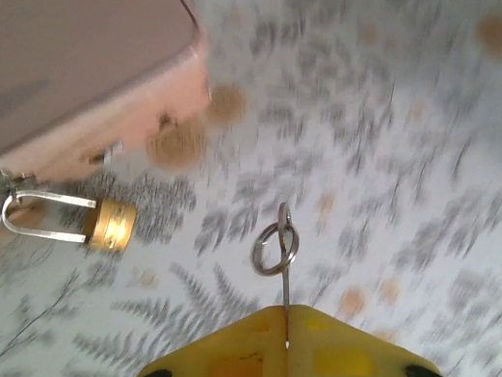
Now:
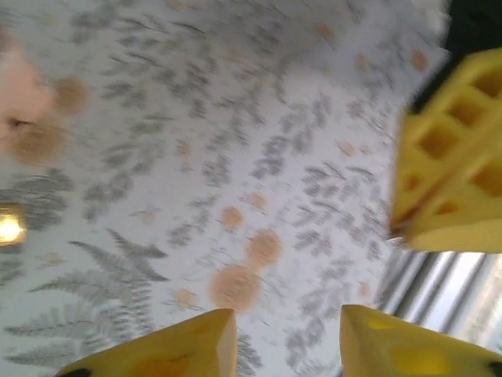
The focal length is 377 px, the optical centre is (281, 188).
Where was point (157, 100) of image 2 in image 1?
[316, 138]
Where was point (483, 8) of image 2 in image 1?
moved
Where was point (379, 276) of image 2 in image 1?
out of view
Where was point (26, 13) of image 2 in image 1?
[215, 5]
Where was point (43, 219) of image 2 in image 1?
[153, 232]
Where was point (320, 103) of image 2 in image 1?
out of view
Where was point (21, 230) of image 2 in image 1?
[127, 236]
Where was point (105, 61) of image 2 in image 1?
[276, 77]
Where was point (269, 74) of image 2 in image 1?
[452, 146]
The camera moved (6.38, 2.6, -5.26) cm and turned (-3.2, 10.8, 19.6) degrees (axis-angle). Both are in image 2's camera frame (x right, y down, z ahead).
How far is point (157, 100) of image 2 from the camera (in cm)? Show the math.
In image 1: (316, 138)
Lens distortion: small
Without the rotation = (316, 138) rotated by (3.2, -10.8, -19.6) degrees = (223, 120)
Disparity in x = 223 - 157 = 66 px
Pixels from centre = 223 - 281 = -58 px
Depth = (focal length · move right - pixels from centre · move ahead) / disparity = (377 · 6.38 - (-58) · (-5.26)) / 66 = (2405.26 - 305.08) / 66 = 2100.18 / 66 = 31.8 cm
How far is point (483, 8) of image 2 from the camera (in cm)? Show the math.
In image 1: it moved, so can't triangulate
Depth ≈ 12.9 cm
